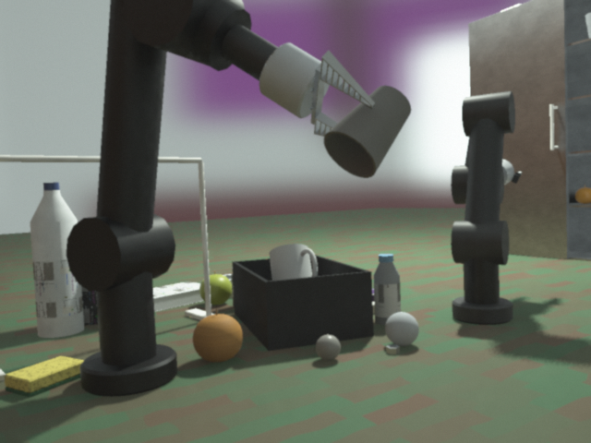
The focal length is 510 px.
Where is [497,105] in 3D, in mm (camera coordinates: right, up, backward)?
(419, 241, -1059)

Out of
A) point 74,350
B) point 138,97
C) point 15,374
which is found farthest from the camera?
point 74,350

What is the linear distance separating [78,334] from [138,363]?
1.234 ft

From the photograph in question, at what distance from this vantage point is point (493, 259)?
98.4 centimetres

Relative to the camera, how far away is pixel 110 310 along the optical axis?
0.721m

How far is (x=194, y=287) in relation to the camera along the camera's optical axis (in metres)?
1.335

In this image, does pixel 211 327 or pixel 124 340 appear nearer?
pixel 124 340

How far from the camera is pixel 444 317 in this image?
1053mm

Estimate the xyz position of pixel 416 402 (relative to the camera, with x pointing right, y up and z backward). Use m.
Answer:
(0.151, -0.228, -0.639)

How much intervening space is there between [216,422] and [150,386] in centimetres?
15.2

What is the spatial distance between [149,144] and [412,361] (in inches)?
20.13

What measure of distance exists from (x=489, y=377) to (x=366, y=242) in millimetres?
1910

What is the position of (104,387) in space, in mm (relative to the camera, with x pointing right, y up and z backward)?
(-261, -227, -698)

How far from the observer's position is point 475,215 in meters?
1.014

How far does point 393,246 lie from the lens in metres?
2.356

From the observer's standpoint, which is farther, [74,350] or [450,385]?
[74,350]

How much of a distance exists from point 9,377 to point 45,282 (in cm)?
31.5

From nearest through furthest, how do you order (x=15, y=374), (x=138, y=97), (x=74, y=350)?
(x=138, y=97) < (x=15, y=374) < (x=74, y=350)

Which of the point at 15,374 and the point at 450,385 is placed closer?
the point at 450,385

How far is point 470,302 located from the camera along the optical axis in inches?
39.88

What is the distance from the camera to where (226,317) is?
0.829 meters

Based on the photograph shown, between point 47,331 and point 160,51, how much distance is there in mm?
638

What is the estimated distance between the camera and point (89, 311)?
1.112 m
